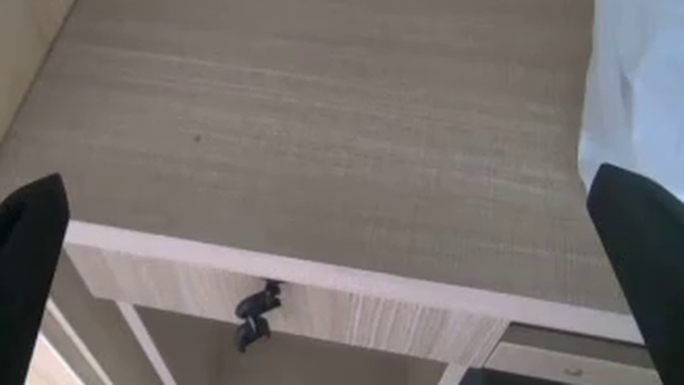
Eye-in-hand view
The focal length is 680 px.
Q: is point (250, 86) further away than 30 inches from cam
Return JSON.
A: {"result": false}
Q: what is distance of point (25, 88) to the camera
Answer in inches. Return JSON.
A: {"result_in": 16.4}
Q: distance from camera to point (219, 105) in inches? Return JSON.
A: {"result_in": 16.6}
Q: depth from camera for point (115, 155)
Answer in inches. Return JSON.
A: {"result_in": 15.6}
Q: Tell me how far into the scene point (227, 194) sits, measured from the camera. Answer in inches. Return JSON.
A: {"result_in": 15.2}
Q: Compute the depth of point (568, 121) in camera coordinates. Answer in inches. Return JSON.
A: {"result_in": 17.0}
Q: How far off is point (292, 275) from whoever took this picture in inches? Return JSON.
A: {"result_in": 15.2}
